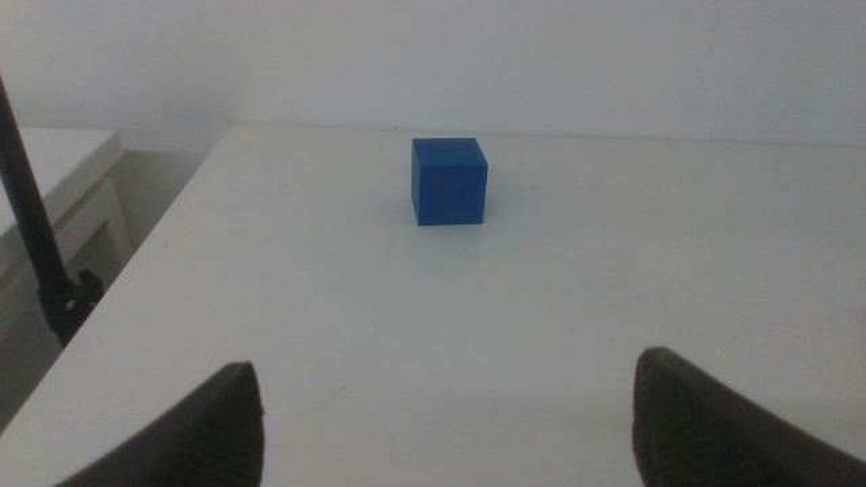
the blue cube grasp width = 6 cm
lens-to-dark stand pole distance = 43 cm
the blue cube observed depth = 45 cm
